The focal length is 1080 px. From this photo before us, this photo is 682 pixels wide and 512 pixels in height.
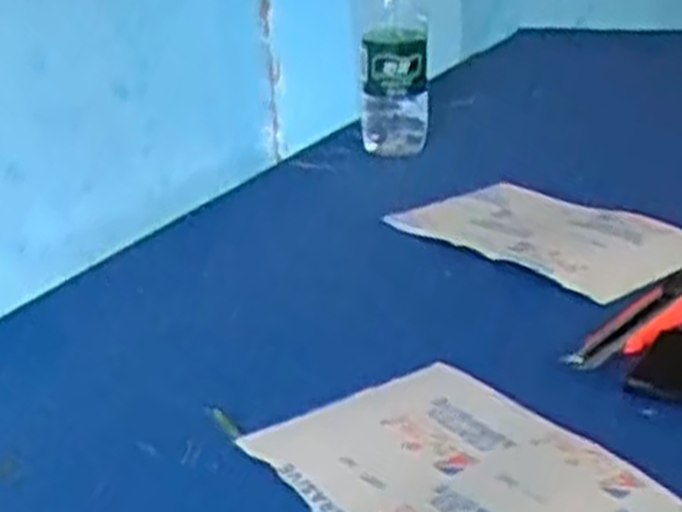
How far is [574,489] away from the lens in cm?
52.1

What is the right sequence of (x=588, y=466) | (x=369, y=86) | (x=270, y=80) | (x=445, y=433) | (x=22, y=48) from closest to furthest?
1. (x=588, y=466)
2. (x=445, y=433)
3. (x=369, y=86)
4. (x=22, y=48)
5. (x=270, y=80)

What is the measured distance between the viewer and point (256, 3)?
2.29 meters

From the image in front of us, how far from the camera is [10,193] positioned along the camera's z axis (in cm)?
182.0

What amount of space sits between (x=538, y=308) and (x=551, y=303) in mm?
10

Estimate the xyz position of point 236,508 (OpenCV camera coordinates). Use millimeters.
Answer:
(-51, 123, 535)

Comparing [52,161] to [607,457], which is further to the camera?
[52,161]

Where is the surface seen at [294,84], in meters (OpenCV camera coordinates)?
(-0.107, -0.390, 2.447)

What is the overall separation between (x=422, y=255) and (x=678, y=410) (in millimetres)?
293

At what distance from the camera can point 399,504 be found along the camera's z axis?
532mm

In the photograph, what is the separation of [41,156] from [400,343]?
1.26 m

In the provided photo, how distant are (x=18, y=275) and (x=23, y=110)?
0.944 ft

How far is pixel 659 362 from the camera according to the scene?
68.6cm

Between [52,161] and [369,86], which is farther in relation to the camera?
[52,161]

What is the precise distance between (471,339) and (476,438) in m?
0.21

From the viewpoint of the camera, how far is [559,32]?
194.4 cm

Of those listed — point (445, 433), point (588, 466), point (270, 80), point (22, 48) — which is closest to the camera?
point (588, 466)

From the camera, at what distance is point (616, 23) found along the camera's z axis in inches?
69.64

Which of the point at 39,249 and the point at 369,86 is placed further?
the point at 39,249

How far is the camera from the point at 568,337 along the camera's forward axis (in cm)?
75.0

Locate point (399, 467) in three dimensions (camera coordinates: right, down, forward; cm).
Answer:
(3.1, 11.1, 56.7)

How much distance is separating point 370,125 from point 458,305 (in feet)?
1.17

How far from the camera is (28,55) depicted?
1875 millimetres
